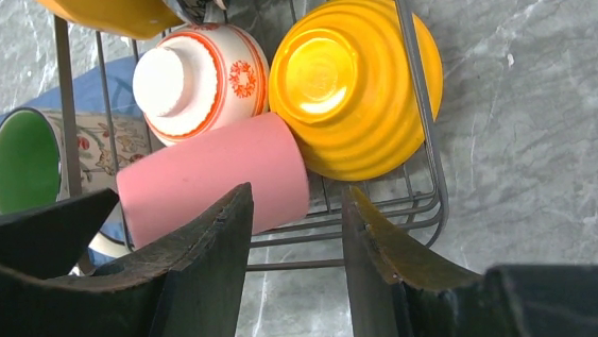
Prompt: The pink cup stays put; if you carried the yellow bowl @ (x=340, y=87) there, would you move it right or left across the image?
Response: left

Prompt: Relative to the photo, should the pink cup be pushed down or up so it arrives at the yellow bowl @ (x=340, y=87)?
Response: up

